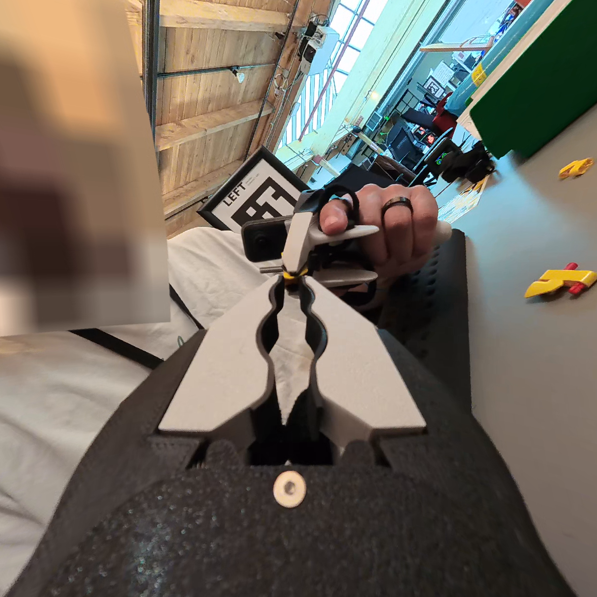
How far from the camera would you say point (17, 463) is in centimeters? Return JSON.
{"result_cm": 23.2}
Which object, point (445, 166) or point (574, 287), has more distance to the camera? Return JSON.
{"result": "point (445, 166)"}
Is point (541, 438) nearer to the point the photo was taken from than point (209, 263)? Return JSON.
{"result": true}
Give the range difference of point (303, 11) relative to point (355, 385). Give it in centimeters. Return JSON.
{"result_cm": 404.2}
